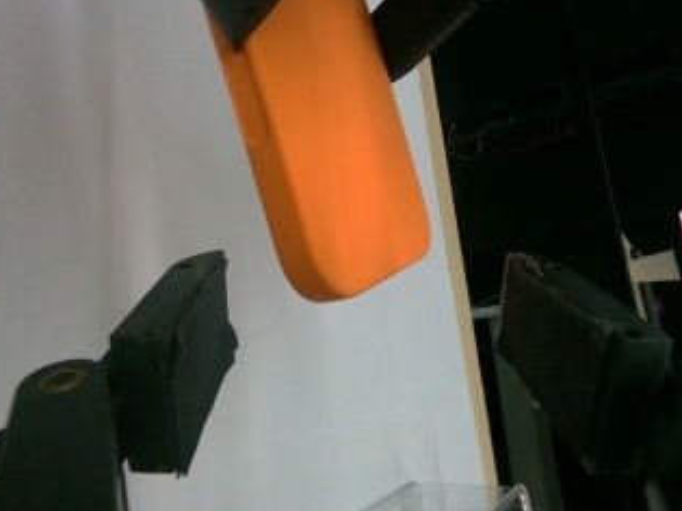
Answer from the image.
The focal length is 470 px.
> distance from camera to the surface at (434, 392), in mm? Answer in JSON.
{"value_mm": 380}
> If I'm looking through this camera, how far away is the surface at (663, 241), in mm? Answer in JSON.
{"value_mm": 1419}
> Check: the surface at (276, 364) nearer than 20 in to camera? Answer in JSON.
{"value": true}
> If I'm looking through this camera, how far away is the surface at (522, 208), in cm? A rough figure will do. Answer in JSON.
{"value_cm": 174}
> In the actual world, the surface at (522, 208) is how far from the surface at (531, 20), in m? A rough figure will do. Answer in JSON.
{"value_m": 0.63}
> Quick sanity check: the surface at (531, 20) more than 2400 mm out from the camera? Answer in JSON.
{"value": false}
